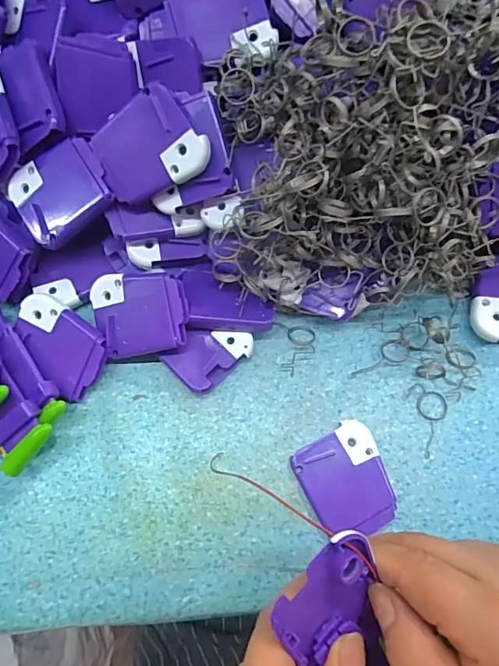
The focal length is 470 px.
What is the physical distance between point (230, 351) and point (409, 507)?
145mm

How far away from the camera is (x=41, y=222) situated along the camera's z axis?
28.6cm

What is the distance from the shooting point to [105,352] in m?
0.293

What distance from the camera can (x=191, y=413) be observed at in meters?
0.301

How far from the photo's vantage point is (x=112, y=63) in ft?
0.859

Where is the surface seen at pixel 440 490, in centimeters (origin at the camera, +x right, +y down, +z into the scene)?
(11.7, 9.7, 28.9)

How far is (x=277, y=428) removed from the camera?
29.9cm

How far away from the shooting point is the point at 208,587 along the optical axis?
274 millimetres

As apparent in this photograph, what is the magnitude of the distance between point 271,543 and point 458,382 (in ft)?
0.511

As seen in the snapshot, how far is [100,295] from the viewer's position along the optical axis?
29.7cm

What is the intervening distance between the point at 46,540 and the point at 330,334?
217mm

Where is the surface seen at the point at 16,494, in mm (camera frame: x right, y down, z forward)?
(-142, 98, 286)

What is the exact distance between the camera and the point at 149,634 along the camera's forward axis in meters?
0.348

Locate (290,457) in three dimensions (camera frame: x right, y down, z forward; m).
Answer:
(0.025, 0.077, 0.291)

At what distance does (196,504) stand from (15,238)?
197mm

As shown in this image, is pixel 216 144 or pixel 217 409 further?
pixel 217 409

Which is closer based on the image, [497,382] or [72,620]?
[72,620]

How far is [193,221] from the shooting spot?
29.7 centimetres

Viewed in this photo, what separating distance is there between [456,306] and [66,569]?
0.296 metres

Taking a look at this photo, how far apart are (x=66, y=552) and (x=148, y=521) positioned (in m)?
0.051

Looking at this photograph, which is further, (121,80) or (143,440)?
(143,440)
